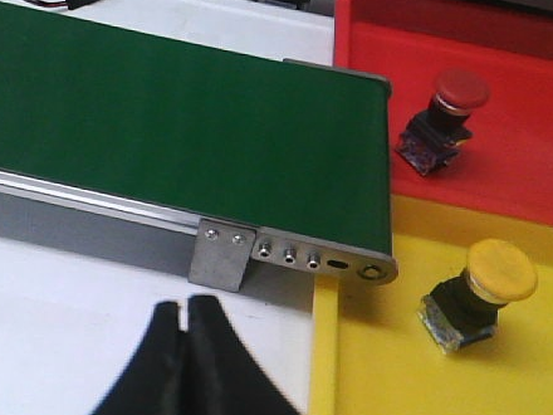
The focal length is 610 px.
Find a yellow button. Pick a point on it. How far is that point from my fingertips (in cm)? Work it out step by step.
Where the fingertips would meet: at (192, 346), depth ~ 11.7 cm
Yellow button: at (502, 271), depth ~ 33.8 cm
Forward = object depth - fingertip depth = 33.8 - 11.7 = 22.1 cm
Right of the fingertips ~ 17.0 cm
Down from the fingertips ~ 1.8 cm
Total distance = sqrt(forward**2 + right**2 + down**2) = sqrt(22.1**2 + 17.0**2 + 1.8**2) = 27.9 cm
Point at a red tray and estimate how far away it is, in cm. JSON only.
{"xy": [520, 167], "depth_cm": 48.7}
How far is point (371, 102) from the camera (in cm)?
42.0
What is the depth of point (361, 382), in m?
0.36
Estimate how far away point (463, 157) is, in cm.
48.8
